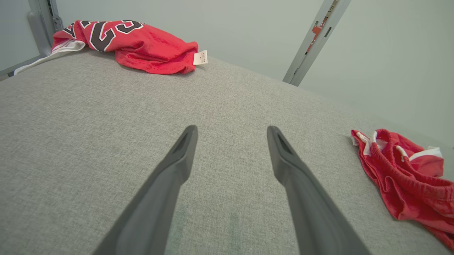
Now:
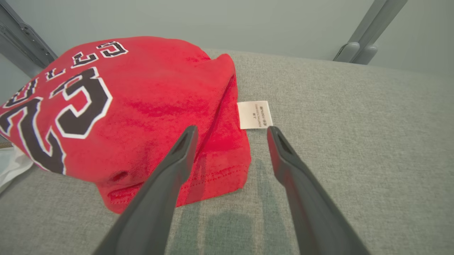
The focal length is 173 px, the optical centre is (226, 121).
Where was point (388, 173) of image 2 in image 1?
[250, 90]
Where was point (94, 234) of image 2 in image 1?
[104, 71]
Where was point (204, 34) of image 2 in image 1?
hidden
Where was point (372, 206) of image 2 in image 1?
[237, 94]
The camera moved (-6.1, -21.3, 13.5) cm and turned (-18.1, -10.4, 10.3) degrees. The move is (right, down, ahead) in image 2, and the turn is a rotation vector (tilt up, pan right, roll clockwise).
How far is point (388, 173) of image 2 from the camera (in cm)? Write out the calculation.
In image 1: (250, 90)
Lens distortion: too large to triangulate
Depth: about 14.3 cm
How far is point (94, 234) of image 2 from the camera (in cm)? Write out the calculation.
In image 1: (104, 71)
Lens distortion: too large to triangulate
Depth: about 12.2 cm
